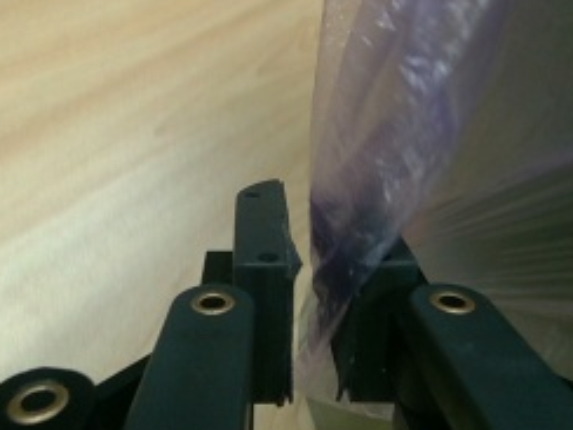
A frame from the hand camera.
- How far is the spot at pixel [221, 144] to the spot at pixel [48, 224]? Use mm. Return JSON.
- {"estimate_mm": 91}
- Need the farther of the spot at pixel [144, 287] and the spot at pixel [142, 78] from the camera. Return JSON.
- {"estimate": "spot at pixel [142, 78]"}
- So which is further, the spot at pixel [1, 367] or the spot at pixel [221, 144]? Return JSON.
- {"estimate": "spot at pixel [221, 144]"}
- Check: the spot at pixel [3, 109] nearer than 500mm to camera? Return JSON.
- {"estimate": true}
